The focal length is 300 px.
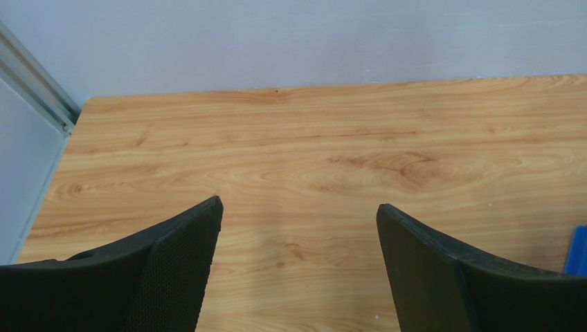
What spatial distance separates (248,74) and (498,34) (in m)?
0.332

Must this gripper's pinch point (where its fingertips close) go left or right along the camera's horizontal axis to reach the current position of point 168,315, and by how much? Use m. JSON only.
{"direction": "left", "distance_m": 0.039}

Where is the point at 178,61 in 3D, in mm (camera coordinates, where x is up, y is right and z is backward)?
(142, -157, -390)

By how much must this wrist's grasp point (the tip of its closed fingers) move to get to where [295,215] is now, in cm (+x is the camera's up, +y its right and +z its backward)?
(-3.3, -0.3, -18.1)

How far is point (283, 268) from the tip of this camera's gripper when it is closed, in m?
0.172

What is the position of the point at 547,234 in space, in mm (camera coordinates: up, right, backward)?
(-69, 265, -314)

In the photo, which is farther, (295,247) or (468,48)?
(468,48)

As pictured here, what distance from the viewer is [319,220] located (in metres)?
0.326

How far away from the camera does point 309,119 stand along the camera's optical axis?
1.324ft

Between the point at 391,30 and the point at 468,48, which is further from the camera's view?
the point at 468,48

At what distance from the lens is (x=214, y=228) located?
0.462ft

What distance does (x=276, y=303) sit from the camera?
0.927 feet

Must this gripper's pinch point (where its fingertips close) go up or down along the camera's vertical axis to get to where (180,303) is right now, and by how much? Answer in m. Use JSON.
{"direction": "down", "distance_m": 0.026}

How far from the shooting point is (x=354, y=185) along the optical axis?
34.9cm

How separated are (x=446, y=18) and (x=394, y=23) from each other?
0.210ft

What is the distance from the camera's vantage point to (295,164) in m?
0.365

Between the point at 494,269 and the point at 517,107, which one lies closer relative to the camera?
the point at 494,269

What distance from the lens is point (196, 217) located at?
0.116 metres

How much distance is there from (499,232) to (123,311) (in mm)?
358

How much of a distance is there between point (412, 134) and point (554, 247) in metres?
0.192

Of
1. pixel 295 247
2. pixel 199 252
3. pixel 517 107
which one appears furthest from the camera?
pixel 517 107

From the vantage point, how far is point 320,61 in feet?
1.321

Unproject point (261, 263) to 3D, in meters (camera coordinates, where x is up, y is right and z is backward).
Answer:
(-0.096, -0.038, -0.302)

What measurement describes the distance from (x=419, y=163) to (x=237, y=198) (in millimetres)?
222

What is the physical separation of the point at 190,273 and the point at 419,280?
8.0 centimetres

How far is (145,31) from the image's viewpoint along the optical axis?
0.352 metres

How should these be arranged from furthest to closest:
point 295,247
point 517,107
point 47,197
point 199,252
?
point 517,107
point 47,197
point 295,247
point 199,252
